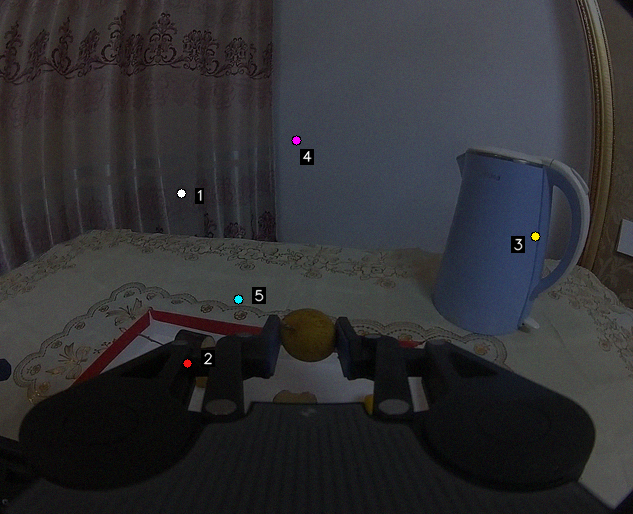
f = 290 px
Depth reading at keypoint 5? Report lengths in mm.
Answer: 410
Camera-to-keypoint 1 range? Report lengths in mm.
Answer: 1011
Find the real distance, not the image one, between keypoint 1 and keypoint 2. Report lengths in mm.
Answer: 1060
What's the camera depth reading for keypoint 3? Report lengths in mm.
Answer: 277
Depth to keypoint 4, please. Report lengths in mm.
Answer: 1218
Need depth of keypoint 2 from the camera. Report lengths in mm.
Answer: 79
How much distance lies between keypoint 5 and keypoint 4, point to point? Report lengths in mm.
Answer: 977
